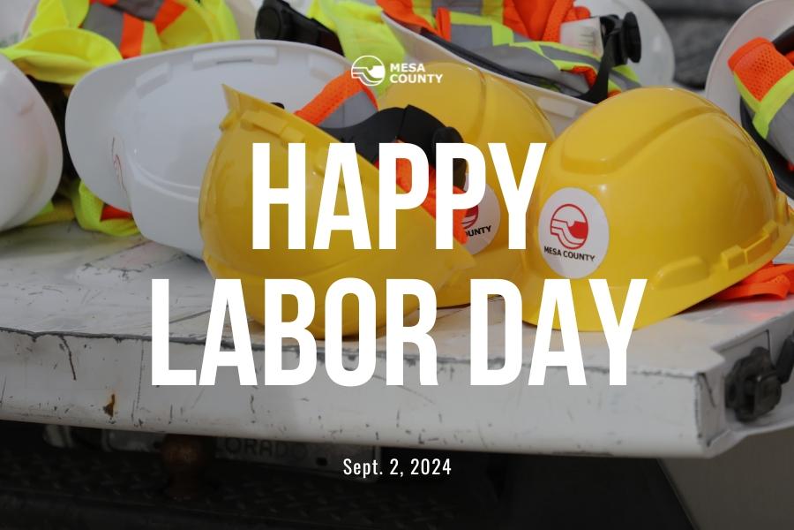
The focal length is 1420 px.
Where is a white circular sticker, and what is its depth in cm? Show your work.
Location: (573, 233)
Opposite edges: (569, 188), (577, 277)
Apparent span = √((577 - 569)² + (277 - 188)²) = 89 px
True span ≈ 8.2 cm
Depth = focal length · true span / apparent span = 1420 · 8.2 / 89 = 130.8 cm
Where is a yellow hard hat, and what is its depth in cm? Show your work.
Location: (310, 261)
Opposite edges: (212, 161), (437, 288)
Apparent span = √((437 - 212)² + (288 - 161)²) = 258 px
True span ≈ 22.7 cm
Depth = focal length · true span / apparent span = 1420 · 22.7 / 258 = 124.9 cm
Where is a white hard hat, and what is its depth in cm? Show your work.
Location: (177, 123)
Opposite edges: (85, 181), (312, 46)
Apparent span = √((312 - 85)² + (181 - 46)²) = 264 px
True span ≈ 29.7 cm
Depth = focal length · true span / apparent span = 1420 · 29.7 / 264 = 159.8 cm
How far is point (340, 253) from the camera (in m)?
1.235
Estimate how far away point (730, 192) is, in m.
1.280
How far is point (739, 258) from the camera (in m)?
1.282
